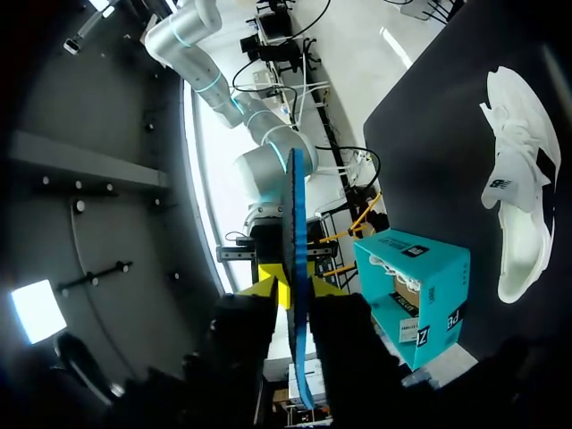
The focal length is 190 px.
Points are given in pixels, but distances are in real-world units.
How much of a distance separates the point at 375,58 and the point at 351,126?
1167 mm

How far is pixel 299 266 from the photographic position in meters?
0.097

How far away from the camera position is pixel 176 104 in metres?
2.953

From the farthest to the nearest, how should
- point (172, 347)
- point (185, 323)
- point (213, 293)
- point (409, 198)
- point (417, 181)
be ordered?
point (213, 293), point (185, 323), point (172, 347), point (409, 198), point (417, 181)

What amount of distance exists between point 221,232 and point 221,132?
6.164 feet

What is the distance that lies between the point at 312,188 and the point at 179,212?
96.41 inches

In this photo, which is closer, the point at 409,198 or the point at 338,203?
the point at 409,198

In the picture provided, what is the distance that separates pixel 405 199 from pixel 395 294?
407 mm

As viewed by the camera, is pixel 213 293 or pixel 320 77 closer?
pixel 320 77

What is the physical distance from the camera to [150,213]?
2614 millimetres

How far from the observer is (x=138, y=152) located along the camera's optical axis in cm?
238.5

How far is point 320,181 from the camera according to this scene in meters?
3.200

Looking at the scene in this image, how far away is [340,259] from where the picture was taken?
312.5cm

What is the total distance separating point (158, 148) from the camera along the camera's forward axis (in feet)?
9.518

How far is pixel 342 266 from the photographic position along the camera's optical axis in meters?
3.091

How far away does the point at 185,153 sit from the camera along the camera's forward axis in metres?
2.741

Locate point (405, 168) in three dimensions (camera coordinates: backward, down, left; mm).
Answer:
(-446, -116, -320)

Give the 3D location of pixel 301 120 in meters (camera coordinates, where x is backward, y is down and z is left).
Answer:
(-3.218, -1.670, -0.206)

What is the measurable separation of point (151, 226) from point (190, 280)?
124.5 centimetres

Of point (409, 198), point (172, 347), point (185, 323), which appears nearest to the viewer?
point (409, 198)

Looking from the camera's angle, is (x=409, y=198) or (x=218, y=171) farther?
(x=218, y=171)

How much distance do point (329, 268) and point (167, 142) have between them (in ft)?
12.323

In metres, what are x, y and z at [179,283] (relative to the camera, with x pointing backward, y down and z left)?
(-2.814, 1.346, 2.034)
